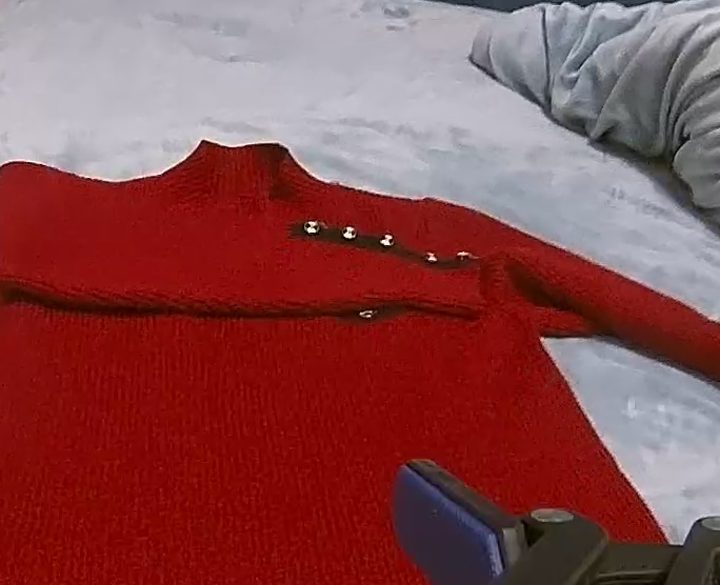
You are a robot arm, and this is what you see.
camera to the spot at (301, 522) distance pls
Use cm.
44.5
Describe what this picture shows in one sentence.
A red ribbed knit top with a high neck and shiny buttons lies on a pale blue and white bed-like surface, with bunched grey fabric at the upper right and part of a gripper at the lower right.
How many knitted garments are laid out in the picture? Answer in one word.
One
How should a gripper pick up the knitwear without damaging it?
Pinch a fold of the fabric gently, away from the buttons, and lift slowly so the knit doesn't stretch or snag.
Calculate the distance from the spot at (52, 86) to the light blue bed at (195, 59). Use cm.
23.2
